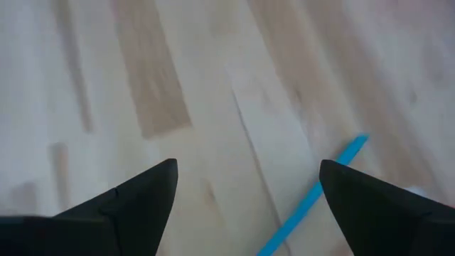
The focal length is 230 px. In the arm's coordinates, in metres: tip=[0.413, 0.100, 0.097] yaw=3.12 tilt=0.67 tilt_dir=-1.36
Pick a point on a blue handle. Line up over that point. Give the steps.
Blue handle: at (312, 195)
Going straight down, the gripper lands at: (258, 181)
Gap right in the image ≈ 0.042 m
Gap up in the image ≈ -0.012 m
Image right, in the arm's axes = (cos(yaw), sin(yaw)) = (cos(3.12), sin(3.12)) = (-1.000, 0.022)
Image up, in the arm's axes = (-sin(yaw), cos(yaw)) = (-0.022, -1.000)
Move = gap right × image right + gap up × image up = 0.042 × (-1.000, 0.022) + (-0.012) × (-0.022, -1.000) = (-0.042, 0.013) m
Target = tip + move = (0.413, 0.100) + (-0.042, 0.013) = (0.371, 0.113) m
Distance to move = √((-0.042)² + 0.013²) = 0.044 m
Lined up before moving (within 0.02 m)? 0.044 ≥ 0.02, so no
